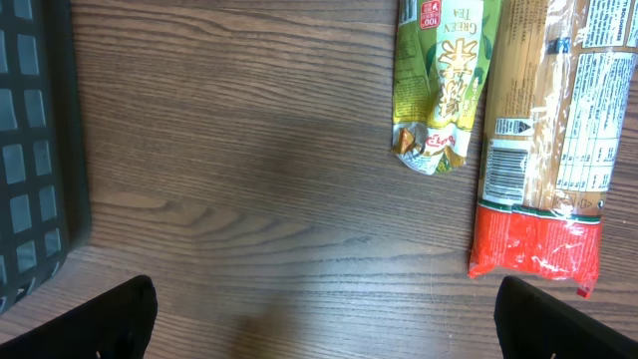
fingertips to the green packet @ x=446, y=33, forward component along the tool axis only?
I'd say 13.5 cm.

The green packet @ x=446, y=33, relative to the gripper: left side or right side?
Right, I think.

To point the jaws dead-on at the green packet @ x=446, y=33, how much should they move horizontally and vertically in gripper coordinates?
Move the gripper 7.3 cm right and 6.7 cm up.

